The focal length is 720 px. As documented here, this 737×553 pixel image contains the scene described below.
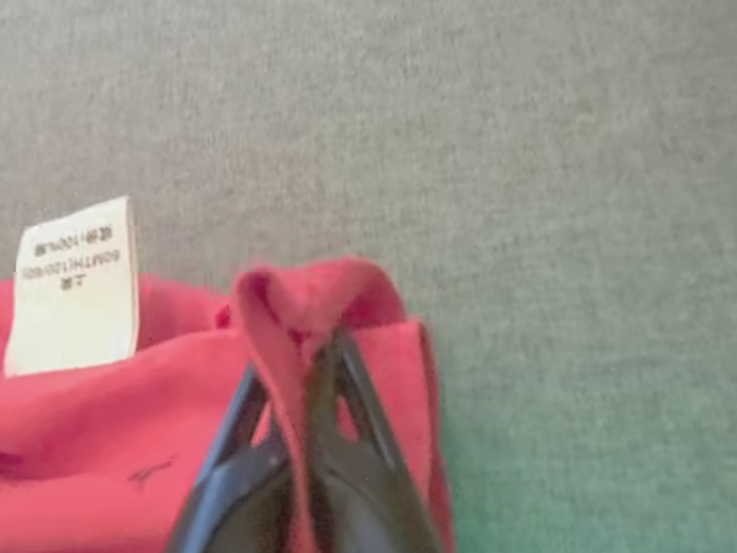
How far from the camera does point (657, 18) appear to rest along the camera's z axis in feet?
0.576

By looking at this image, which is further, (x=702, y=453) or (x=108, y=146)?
(x=108, y=146)

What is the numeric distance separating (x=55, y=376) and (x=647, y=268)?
11.5cm

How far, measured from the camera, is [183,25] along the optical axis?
0.673 ft

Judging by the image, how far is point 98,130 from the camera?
0.628 ft

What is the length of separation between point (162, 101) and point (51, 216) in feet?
0.142

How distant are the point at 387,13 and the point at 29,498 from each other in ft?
0.476

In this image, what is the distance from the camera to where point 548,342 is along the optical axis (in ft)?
0.474

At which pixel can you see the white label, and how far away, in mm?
[73, 285], 127 mm

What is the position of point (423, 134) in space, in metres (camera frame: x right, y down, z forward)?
(0.013, -0.033, 0.171)

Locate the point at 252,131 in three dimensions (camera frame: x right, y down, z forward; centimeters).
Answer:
(-3.0, -3.7, 18.1)

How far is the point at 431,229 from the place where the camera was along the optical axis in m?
0.159

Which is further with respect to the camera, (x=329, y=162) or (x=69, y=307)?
(x=329, y=162)

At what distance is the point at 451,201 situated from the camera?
0.530 ft

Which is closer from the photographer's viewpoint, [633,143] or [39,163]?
[633,143]

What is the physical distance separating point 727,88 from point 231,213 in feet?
0.372

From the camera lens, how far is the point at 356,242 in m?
0.162

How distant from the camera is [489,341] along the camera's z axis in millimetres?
146
